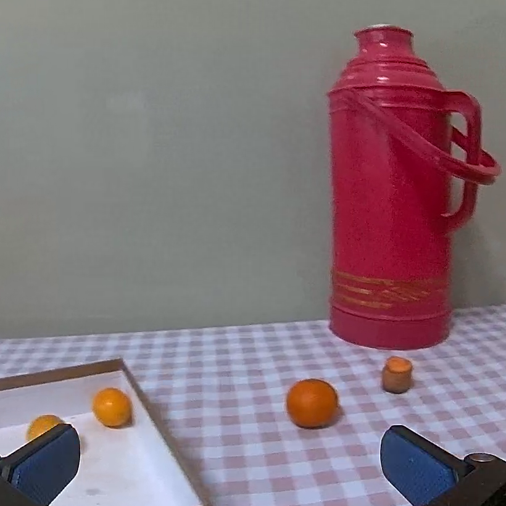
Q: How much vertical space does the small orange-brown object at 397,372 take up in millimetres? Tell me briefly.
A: I'd say 26 mm.
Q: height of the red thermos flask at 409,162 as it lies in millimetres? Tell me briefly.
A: Its top is 345 mm up.
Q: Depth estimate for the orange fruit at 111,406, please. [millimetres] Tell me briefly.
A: The camera is 354 mm from the orange fruit at 111,406.
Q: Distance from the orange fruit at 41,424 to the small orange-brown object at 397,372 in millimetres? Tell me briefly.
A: About 298 mm.
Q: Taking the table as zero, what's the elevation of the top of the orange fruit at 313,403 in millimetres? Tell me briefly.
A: It reaches 32 mm.
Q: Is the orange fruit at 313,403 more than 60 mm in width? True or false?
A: false
